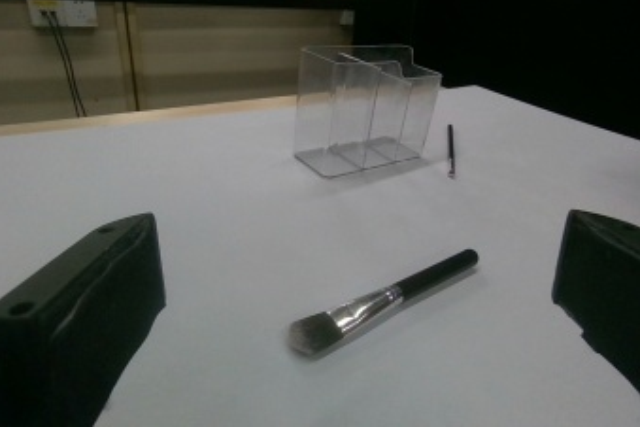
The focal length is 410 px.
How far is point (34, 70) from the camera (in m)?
1.223
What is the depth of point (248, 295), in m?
0.232
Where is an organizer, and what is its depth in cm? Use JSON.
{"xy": [365, 91], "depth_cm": 33.7}
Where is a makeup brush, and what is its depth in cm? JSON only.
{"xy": [333, 325], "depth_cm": 20.8}
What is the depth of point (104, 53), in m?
1.325
